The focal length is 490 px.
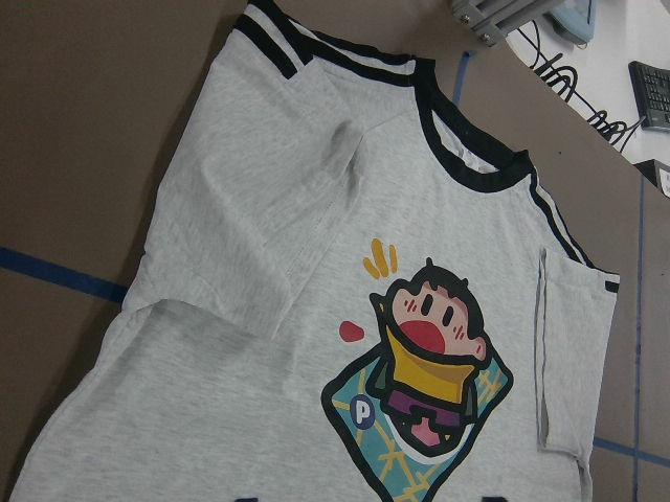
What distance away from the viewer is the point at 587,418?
0.529m

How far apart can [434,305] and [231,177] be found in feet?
0.697

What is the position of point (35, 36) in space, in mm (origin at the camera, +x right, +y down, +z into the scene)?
(-170, -124, 274)

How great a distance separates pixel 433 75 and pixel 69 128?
322 mm

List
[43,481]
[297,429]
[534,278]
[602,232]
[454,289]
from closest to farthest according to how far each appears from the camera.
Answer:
[43,481] < [297,429] < [454,289] < [534,278] < [602,232]

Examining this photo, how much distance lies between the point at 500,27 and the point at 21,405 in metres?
0.525

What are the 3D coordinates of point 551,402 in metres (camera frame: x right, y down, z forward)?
(0.222, 0.153, 0.500)

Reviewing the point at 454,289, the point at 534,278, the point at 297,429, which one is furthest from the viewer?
the point at 534,278

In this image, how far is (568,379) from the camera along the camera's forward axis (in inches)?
20.64

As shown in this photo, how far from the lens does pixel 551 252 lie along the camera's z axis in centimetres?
54.3

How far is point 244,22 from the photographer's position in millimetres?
348

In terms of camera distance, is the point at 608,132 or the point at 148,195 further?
the point at 608,132

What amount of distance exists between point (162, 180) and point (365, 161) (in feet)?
0.575

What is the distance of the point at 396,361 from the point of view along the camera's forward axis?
1.292ft

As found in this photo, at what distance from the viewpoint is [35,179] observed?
264mm

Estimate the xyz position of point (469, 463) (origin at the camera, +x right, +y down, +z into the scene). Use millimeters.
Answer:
(117, 184, 425)

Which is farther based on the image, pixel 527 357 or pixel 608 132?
pixel 608 132

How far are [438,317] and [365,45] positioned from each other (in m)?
0.248

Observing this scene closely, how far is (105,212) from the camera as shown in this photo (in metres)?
0.284

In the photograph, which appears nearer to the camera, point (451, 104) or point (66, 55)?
point (66, 55)

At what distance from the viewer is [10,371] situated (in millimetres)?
245

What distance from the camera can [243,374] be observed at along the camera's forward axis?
0.316 m

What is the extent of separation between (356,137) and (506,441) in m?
0.314
